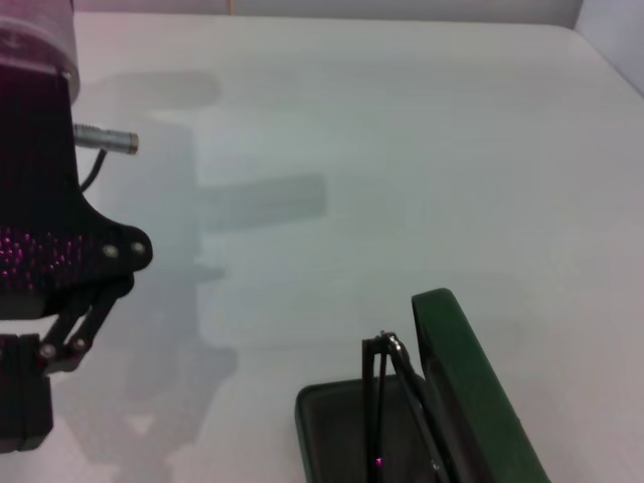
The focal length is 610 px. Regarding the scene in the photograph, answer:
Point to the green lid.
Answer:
[468, 393]

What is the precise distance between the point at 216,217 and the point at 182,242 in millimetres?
32

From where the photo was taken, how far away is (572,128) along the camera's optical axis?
0.55 m

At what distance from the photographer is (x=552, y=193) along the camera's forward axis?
18.78 inches

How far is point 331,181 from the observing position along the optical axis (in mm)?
457

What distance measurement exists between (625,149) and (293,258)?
329 millimetres

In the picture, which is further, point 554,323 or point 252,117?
point 252,117

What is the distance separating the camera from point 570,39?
69.6 cm

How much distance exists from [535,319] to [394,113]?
0.24m

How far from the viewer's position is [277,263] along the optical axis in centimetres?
38.7

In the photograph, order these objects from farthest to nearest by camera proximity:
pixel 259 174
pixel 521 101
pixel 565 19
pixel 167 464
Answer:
pixel 565 19, pixel 521 101, pixel 259 174, pixel 167 464

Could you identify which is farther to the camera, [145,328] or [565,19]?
[565,19]

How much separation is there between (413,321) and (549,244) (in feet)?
0.44

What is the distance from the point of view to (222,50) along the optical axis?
0.58 m

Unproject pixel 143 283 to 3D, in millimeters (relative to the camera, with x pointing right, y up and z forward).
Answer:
(-110, -24, 362)

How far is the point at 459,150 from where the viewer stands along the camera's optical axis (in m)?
0.51

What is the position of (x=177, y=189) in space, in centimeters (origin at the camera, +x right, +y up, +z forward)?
(-10.6, 3.8, 42.9)

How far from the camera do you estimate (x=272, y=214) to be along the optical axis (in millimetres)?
421
